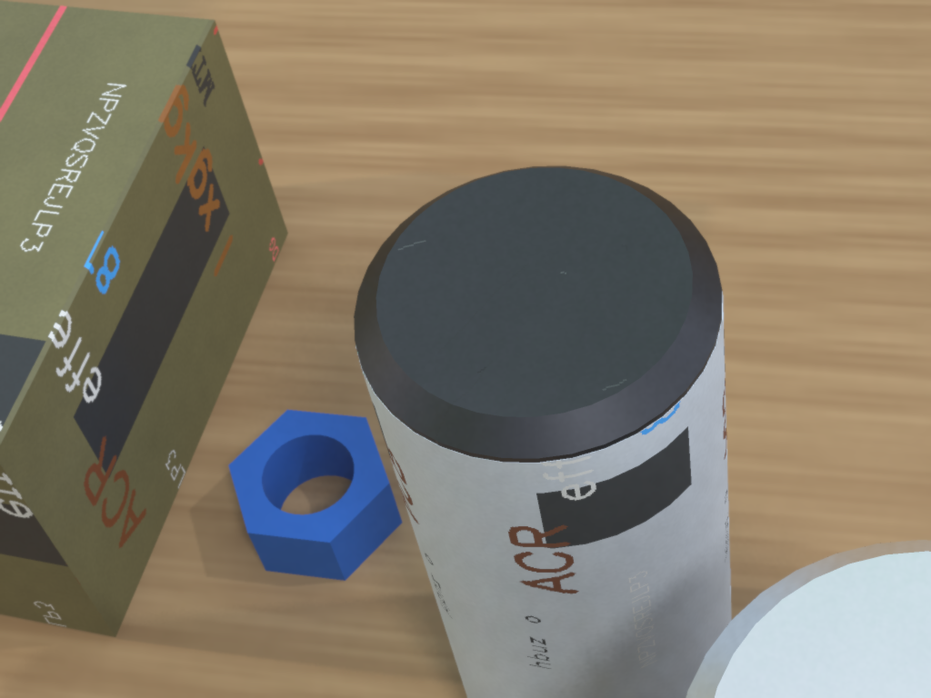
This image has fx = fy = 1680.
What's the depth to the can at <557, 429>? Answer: About 224mm
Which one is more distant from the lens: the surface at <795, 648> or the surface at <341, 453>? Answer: The surface at <341, 453>
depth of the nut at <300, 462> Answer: About 378mm
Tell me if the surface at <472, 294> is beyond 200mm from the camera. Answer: Yes
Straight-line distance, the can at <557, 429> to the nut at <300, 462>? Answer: About 163mm
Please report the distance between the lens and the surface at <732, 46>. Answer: About 449mm
